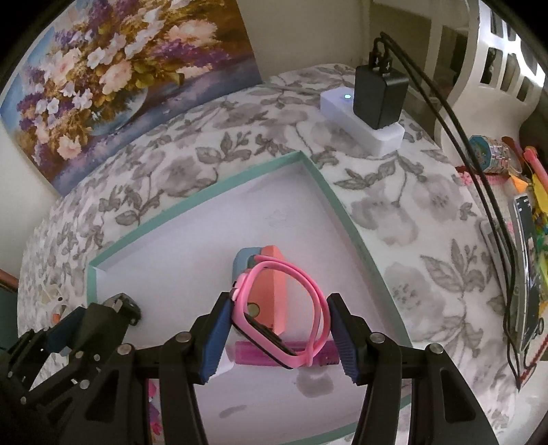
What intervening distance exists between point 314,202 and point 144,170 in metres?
0.26

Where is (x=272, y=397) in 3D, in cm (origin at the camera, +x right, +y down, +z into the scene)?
(-0.4, 12.6, 13.5)

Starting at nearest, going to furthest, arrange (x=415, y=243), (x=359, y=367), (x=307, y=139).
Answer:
(x=359, y=367) → (x=415, y=243) → (x=307, y=139)

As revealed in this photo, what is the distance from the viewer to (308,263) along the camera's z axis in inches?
6.78

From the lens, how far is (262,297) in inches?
5.83

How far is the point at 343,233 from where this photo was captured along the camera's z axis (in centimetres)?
17.1

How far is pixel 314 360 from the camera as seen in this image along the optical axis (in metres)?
0.13

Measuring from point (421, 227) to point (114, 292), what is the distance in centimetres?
34.7

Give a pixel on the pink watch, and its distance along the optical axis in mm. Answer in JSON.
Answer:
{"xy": [281, 308], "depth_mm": 147}

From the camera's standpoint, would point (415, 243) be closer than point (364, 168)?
Yes

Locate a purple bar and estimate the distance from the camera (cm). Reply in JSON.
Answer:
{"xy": [247, 353], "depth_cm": 14.4}

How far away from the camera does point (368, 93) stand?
6.15 inches

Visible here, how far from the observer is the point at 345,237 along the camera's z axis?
0.17 metres

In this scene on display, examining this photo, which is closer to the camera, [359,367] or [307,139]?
[359,367]

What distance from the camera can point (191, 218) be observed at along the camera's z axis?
0.20 metres

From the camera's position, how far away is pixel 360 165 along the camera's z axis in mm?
204

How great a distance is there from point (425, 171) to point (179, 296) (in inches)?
11.64

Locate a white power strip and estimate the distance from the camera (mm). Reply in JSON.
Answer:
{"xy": [358, 122], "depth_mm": 196}

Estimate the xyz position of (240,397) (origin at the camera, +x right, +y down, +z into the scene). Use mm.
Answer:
(-31, 130, 138)

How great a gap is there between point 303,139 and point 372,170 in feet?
0.29
